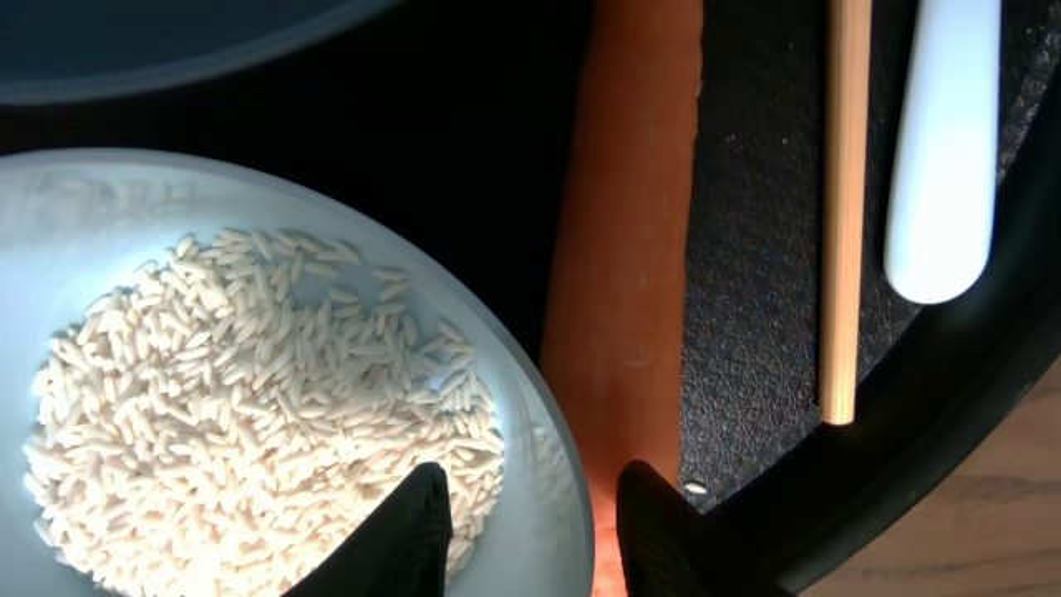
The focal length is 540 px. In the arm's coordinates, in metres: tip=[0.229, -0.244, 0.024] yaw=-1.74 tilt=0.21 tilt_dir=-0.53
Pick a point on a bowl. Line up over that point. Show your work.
Bowl: pixel (101, 206)
Spot straight below the gripper: (525, 453)
Error right in the image ~ -0.074 m
Error up in the image ~ 0.048 m
Image right, in the arm's axes = (cos(yaw), sin(yaw)) = (cos(-1.74), sin(-1.74)) = (-0.168, -0.986)
Image up, in the arm's axes = (-sin(yaw), cos(yaw)) = (0.986, -0.168)
Move = error right * image right + error up * image up = -0.074 * (-0.168, -0.986) + 0.048 * (0.986, -0.168) = (0.060, 0.065) m
Target = tip + move = (0.229, -0.244) + (0.060, 0.065) = (0.289, -0.179) m
Length of the move = sqrt(0.060**2 + 0.065**2) = 0.088 m
Lined up to begin with (within 0.02 m)? 0.088 >= 0.02, so no
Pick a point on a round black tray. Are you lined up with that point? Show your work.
Round black tray: pixel (406, 116)
Spot straight below the gripper: (525, 453)
Error right in the image ~ -0.022 m
Error up in the image ~ 0.065 m
Image right, in the arm's axes = (cos(yaw), sin(yaw)) = (cos(-1.74), sin(-1.74)) = (-0.168, -0.986)
Image up, in the arm's axes = (-sin(yaw), cos(yaw)) = (0.986, -0.168)
Move = error right * image right + error up * image up = -0.022 * (-0.168, -0.986) + 0.065 * (0.986, -0.168) = (0.068, 0.011) m
Target = tip + move = (0.229, -0.244) + (0.068, 0.011) = (0.297, -0.233) m
Length of the move = sqrt(0.068**2 + 0.011**2) = 0.069 m
Lined up (within 0.02 m)? 0.069 >= 0.02, so no
